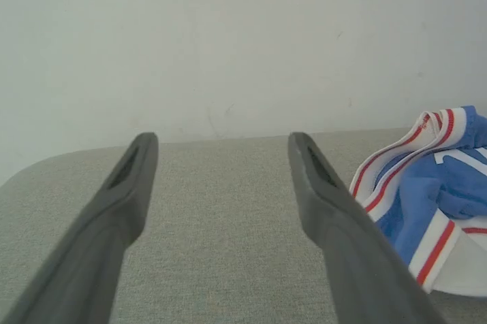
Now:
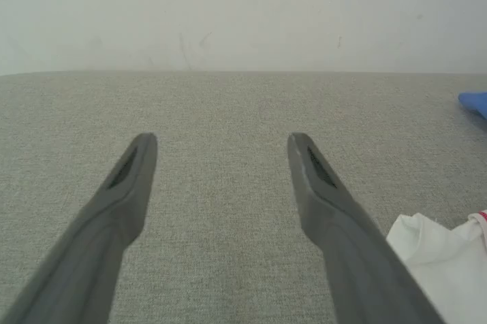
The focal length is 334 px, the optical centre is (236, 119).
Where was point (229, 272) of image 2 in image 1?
[265, 312]
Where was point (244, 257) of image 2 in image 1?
[276, 299]
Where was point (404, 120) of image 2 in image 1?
hidden
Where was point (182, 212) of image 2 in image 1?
[223, 264]
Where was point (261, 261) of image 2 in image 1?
[290, 302]
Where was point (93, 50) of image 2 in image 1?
[133, 126]
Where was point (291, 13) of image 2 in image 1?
[303, 82]
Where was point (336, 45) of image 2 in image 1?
[347, 106]
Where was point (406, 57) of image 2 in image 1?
[414, 111]
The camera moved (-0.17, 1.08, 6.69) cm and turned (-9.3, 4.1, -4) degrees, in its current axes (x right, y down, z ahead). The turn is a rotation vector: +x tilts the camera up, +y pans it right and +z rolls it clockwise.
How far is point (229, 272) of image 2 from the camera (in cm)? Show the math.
Same point in image 1: (265, 312)
Lens distortion: small
With the camera's turn undone = (265, 312) rotated by (9.3, -4.1, 4) degrees = (229, 246)
Parallax in y = 246 - 272 = -26 px
Pixels from centre = 246 - 119 = 127 px
Depth = (focal length × move down - pixels from centre × move ahead) / parallax = (334 × 1.08 - 127 × 6.69) / (-26) = (360.72 - 849.63) / (-26) = -488.91 / (-26) = 18.8 cm
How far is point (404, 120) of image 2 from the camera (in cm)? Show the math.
Same point in image 1: hidden, so can't triangulate
Depth by eye ≈ 32.7 cm
